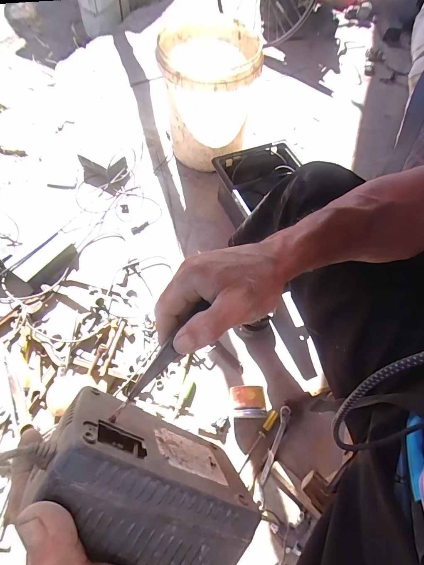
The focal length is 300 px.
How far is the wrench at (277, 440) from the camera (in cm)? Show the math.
Edge pixels: (287, 405), (262, 486)
Physical size parallel to the image plane ≈ 19.8 cm
Size in the image = √((287 - 262)² + (486 - 405)²) = 85 px
Depth = focal length × physical size / size in the image = 300 × 19.8 / 85 = 69.9 cm
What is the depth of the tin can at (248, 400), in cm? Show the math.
Edge pixels: (230, 401), (265, 401)
Physical size parallel to the image plane ≈ 8.2 cm
Size in the image = 265 - 230 = 35 px
Depth = focal length × physical size / size in the image = 300 × 8.2 / 35 = 70.3 cm
